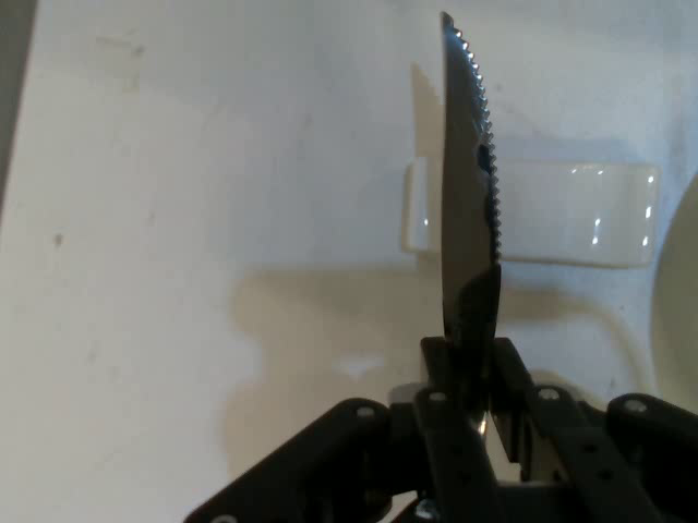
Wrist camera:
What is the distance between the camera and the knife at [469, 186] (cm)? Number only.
15.8
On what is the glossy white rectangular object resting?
The glossy white rectangular object is resting on a white surface.
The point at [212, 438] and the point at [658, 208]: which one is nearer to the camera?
point at [658, 208]
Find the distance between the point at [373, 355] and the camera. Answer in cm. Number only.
23.4
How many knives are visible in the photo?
There is one knife visible.
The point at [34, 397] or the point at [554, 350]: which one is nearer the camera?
point at [554, 350]
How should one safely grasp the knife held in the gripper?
By the handle, avoiding the serrated edge.
